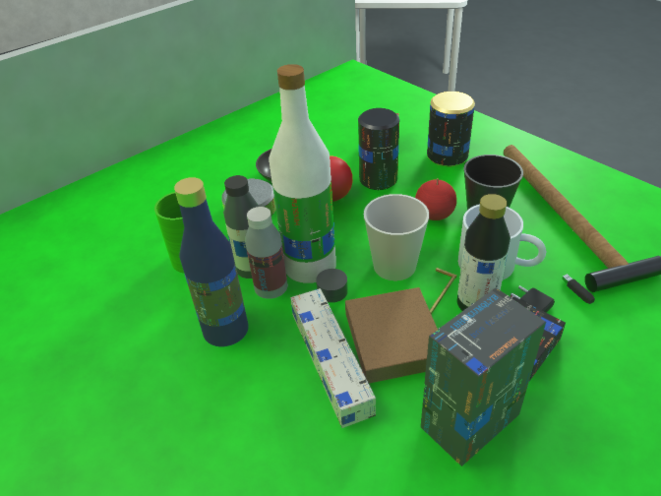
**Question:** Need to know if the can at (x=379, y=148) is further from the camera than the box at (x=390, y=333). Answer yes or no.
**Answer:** yes

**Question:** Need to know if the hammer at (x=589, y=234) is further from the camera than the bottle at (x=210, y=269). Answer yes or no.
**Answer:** yes

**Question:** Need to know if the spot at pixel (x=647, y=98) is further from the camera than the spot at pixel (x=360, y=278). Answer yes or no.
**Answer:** yes

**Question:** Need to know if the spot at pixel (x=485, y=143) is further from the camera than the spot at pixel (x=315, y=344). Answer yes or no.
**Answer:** yes

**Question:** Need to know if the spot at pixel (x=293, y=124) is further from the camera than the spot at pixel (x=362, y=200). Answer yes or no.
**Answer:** no

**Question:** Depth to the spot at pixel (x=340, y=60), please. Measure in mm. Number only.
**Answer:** 1357

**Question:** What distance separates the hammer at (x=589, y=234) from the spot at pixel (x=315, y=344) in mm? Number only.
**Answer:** 440

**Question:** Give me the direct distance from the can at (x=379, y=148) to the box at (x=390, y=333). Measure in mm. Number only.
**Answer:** 335

